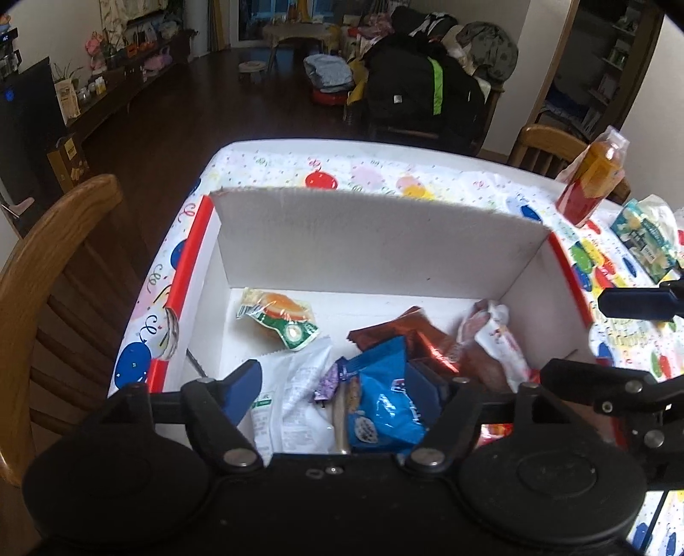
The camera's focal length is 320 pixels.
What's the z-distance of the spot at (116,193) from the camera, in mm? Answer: 384 millimeters
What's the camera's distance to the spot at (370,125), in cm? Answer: 173.9 centimeters
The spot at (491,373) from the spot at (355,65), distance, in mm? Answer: 2429 millimeters
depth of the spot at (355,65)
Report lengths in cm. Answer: 191.7 centimeters
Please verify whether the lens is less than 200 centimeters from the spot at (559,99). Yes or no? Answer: no
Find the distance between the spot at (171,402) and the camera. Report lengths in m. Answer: 0.087 meters
